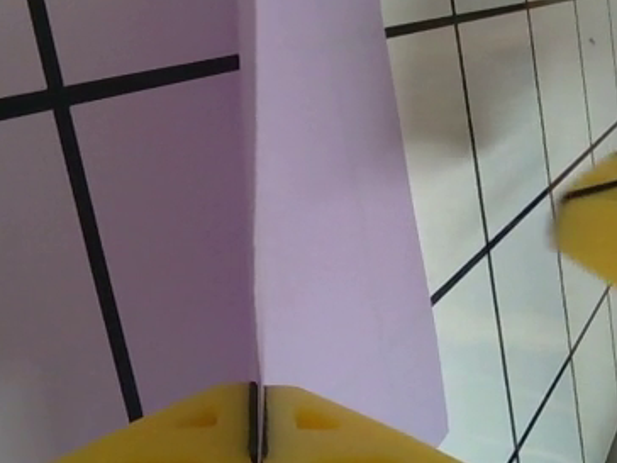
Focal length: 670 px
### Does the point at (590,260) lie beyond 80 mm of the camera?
yes

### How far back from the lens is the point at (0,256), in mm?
115 mm

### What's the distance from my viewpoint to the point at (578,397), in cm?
42.1 cm

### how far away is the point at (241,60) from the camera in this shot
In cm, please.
16.4 cm

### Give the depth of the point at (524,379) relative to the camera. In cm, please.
34.2 cm

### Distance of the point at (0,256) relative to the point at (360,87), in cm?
13.4 cm

